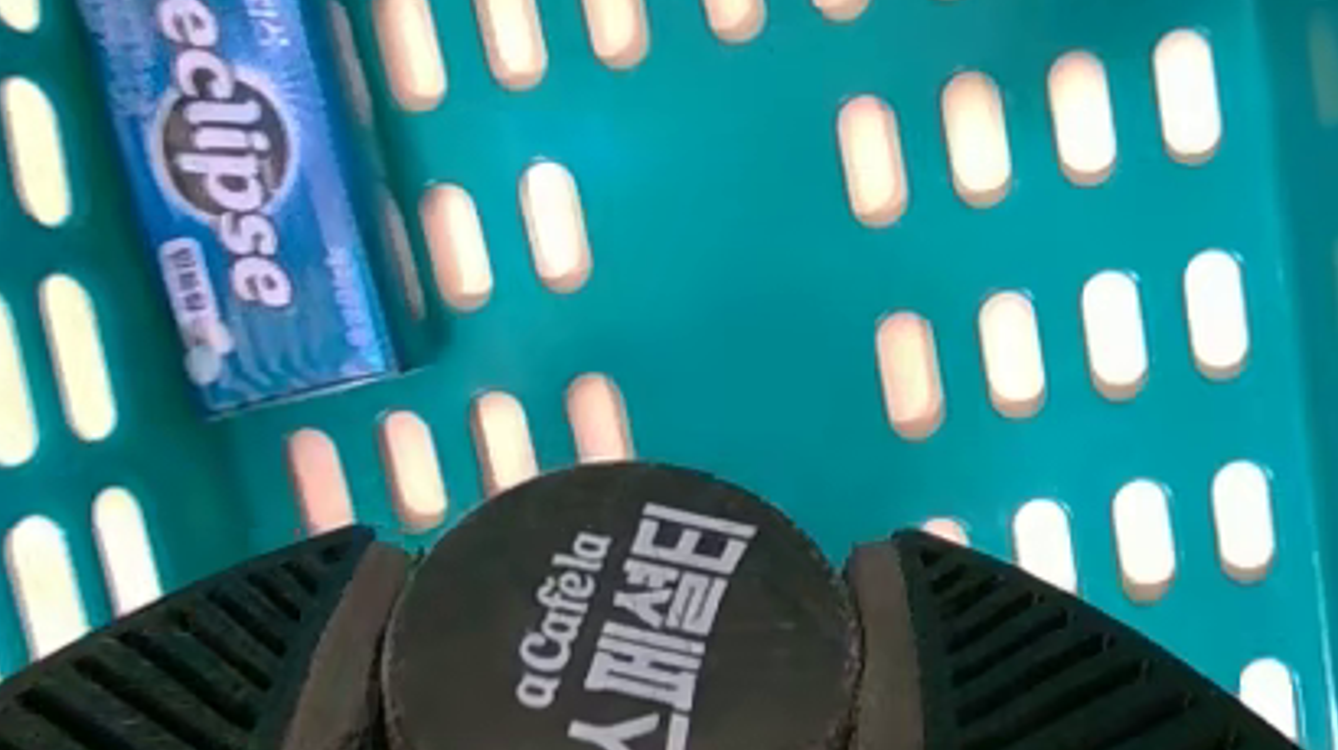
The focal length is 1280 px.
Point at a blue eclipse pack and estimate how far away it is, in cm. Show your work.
Location: (249, 148)
Edge pixels: (131, 189), (370, 120)
Span in pixels = √((370 - 131)² + (189 - 120)²) = 249 px
Physical span ≈ 3.9 cm
Distance = focal length × physical span / span in pixels = 1280 × 3.9 / 249 = 20.0 cm
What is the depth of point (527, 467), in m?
0.231
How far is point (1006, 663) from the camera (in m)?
0.101
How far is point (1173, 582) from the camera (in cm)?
22.9
